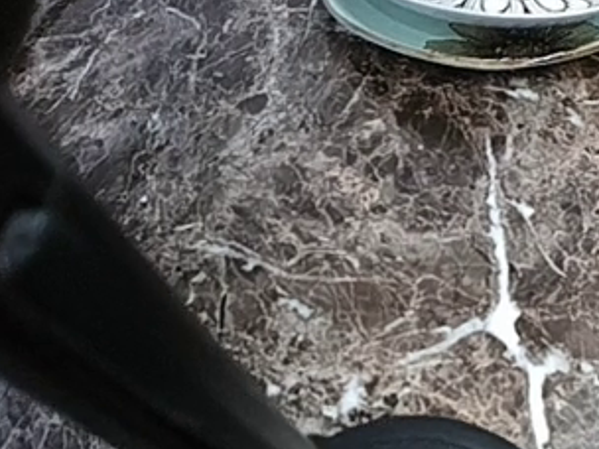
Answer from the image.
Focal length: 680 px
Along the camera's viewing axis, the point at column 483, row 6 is 35.2 cm out.
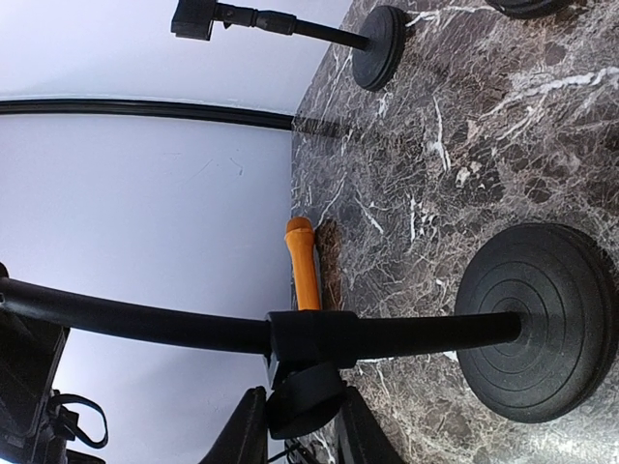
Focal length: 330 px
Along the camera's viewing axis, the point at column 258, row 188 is 76.5 cm out.
